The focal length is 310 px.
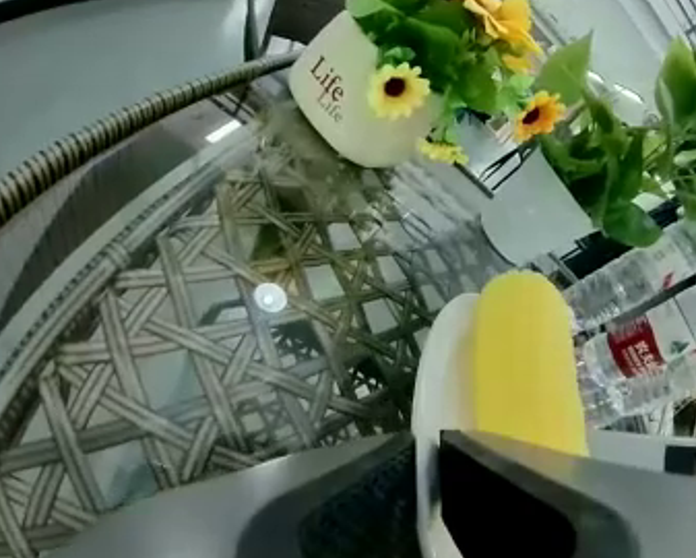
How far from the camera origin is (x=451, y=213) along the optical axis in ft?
1.02

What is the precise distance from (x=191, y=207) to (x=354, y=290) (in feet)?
0.33

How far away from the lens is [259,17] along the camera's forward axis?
63.9cm

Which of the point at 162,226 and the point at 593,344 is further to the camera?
the point at 593,344

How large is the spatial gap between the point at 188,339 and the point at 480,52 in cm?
21.3

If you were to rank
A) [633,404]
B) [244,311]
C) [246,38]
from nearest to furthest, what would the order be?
[244,311]
[633,404]
[246,38]

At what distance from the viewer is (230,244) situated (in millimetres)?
161

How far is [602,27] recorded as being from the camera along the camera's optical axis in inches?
98.48

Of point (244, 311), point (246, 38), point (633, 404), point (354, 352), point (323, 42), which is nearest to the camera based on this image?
point (244, 311)

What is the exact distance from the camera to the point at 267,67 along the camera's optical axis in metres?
0.24

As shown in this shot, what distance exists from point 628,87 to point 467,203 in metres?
5.14

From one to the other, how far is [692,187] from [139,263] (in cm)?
43.4

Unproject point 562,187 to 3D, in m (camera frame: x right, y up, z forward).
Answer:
(0.186, 0.084, 0.228)

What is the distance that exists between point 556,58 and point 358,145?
0.21 meters

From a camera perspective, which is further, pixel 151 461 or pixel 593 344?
pixel 593 344

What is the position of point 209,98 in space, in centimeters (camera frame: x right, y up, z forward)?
(-9.9, 12.1, 19.7)

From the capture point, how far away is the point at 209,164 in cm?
17.6

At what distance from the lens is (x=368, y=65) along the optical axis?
19.0 cm

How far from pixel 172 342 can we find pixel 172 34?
183.2 cm

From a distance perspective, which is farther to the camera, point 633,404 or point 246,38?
point 246,38

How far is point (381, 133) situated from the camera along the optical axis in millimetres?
220

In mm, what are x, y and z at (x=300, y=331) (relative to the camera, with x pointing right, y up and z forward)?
(-24, -26, 159)

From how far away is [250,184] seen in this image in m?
0.19
